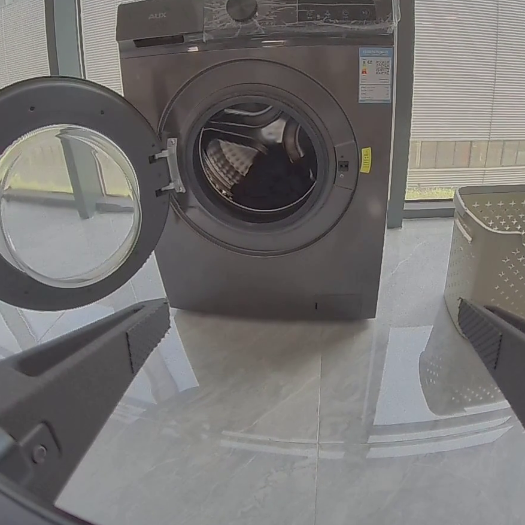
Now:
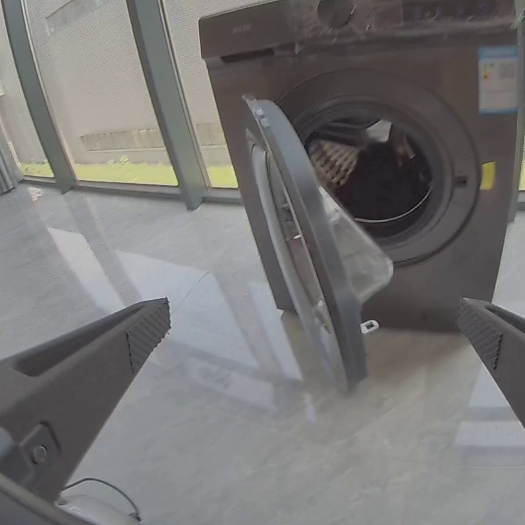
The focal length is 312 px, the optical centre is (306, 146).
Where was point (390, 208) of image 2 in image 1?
[280, 198]
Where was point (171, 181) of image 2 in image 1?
[66, 188]
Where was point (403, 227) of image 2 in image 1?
[291, 214]
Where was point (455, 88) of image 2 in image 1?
[337, 81]
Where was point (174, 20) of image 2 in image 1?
[86, 27]
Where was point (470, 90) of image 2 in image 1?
[351, 83]
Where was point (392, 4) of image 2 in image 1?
[289, 7]
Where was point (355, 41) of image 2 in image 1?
[255, 35]
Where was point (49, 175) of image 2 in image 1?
out of view
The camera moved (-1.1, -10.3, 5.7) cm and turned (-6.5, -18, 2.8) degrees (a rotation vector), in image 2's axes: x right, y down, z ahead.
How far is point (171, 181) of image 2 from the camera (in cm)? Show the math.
In image 1: (66, 188)
Lens distortion: too large to triangulate
Depth by eye ~ 177.5 cm
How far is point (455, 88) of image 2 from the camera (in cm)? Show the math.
In image 1: (337, 81)
Lens distortion: too large to triangulate
Depth by eye ~ 47.2 cm
